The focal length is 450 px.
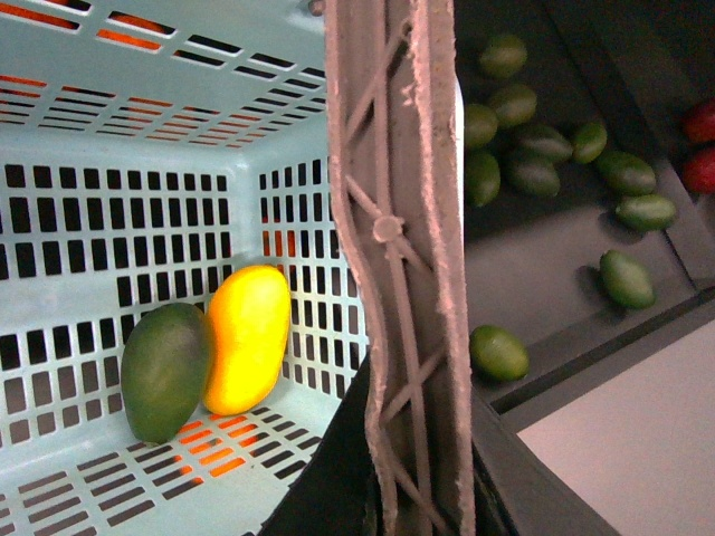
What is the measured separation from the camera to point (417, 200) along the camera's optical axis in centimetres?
6.8

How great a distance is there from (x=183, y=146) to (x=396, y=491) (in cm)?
30.9

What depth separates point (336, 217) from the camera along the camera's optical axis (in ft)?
0.24

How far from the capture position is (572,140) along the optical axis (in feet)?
2.38

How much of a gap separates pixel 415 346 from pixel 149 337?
256mm

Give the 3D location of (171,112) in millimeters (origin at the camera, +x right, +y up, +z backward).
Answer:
(-104, 91, -248)

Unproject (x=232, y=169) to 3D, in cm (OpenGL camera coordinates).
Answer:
(-9.7, 8.2, -34.7)

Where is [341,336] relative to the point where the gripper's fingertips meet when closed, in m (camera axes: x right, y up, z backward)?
(-0.020, -0.022, -0.213)

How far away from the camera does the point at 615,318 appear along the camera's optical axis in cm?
67.0

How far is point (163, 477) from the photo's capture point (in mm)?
267

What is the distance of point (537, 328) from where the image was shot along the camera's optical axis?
0.59 metres

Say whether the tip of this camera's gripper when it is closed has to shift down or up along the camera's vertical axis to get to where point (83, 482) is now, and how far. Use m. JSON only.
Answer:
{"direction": "down", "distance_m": 0.103}

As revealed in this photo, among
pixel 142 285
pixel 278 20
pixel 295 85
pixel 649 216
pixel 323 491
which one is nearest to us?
pixel 323 491

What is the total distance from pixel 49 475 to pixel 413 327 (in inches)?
12.09

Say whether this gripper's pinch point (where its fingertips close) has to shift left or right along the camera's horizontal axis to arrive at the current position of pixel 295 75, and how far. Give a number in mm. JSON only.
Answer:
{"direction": "left", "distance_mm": 38}

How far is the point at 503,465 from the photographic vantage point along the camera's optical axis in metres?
0.07

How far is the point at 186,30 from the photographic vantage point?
0.539ft

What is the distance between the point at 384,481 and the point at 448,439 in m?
0.01

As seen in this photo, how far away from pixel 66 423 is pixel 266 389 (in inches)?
5.14

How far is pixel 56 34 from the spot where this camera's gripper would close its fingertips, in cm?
16.6

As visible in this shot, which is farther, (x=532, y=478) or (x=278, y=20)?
(x=278, y=20)

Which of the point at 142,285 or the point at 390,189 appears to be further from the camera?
the point at 142,285

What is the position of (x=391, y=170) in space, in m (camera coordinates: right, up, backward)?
(0.005, 0.016, -0.070)

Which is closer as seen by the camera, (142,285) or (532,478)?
(532,478)

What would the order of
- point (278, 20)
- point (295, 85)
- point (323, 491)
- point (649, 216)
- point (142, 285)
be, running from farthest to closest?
point (649, 216) > point (142, 285) > point (295, 85) > point (278, 20) > point (323, 491)

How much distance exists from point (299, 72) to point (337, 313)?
0.16m

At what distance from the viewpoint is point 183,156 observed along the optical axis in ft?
1.06
